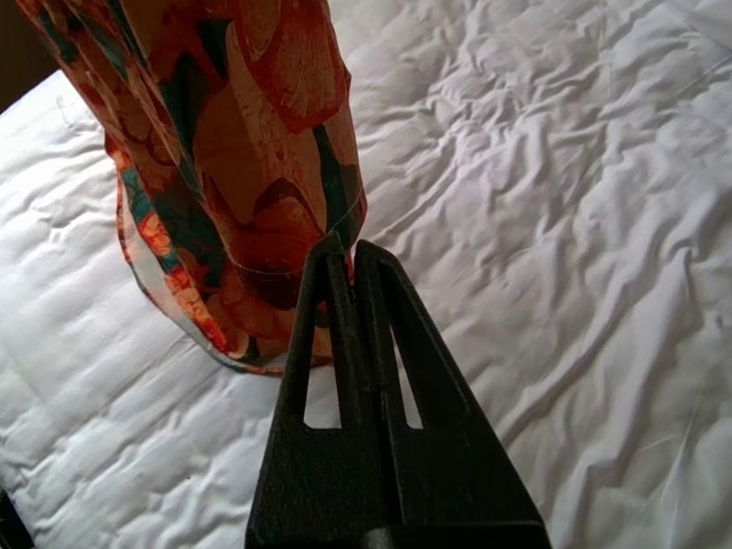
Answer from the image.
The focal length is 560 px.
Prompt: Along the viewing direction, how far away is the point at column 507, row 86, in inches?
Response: Approx. 29.5 inches.

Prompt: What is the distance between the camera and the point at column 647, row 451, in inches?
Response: Approx. 22.1 inches.

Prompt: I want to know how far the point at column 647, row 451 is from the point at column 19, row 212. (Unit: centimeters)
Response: Approx. 82.1 centimeters.

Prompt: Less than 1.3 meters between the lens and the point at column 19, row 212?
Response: Yes.

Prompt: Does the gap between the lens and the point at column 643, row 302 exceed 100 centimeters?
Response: No.

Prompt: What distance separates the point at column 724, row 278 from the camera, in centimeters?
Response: Approx. 62.1 centimeters.

